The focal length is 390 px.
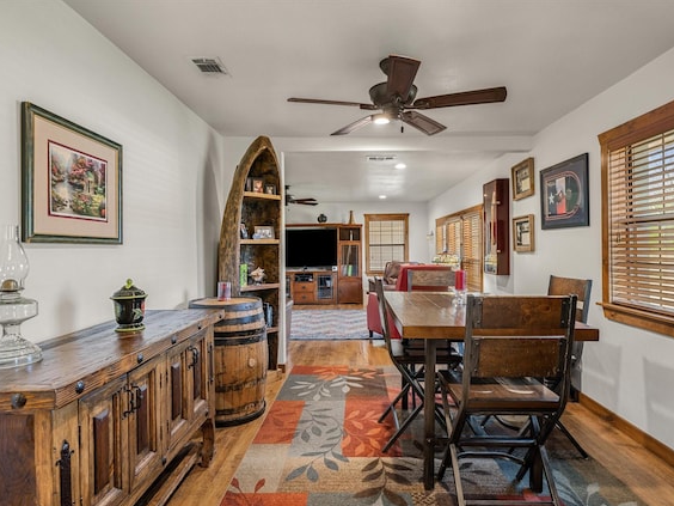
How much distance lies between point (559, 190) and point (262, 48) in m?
2.74

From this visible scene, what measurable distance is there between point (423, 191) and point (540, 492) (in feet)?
20.7

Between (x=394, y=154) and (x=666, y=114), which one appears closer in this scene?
(x=666, y=114)

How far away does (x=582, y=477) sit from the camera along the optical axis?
2077mm

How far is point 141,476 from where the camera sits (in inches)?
59.3

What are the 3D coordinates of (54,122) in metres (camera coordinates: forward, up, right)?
(1.73, 0.57, -1.25)

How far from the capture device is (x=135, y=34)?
207 cm

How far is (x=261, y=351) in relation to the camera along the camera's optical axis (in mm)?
2837

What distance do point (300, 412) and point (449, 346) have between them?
1235 mm

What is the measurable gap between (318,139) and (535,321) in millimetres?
2871

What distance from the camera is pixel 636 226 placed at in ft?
8.33

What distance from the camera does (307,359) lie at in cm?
441

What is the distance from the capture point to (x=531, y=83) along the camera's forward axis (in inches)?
106

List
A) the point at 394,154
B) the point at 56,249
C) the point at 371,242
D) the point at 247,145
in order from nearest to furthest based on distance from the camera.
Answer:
1. the point at 56,249
2. the point at 247,145
3. the point at 394,154
4. the point at 371,242

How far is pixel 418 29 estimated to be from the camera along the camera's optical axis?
79.2 inches

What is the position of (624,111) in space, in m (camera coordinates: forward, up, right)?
(2.63, 0.96, 1.96)

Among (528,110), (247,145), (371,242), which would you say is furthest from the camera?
(371,242)

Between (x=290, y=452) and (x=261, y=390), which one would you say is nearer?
(x=290, y=452)

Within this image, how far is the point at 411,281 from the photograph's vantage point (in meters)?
3.67

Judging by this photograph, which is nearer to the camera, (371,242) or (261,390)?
(261,390)

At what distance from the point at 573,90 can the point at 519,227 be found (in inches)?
69.0

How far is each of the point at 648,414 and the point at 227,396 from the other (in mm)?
2727

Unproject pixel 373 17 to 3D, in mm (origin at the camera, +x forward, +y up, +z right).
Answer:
(1898, 1149, 179)
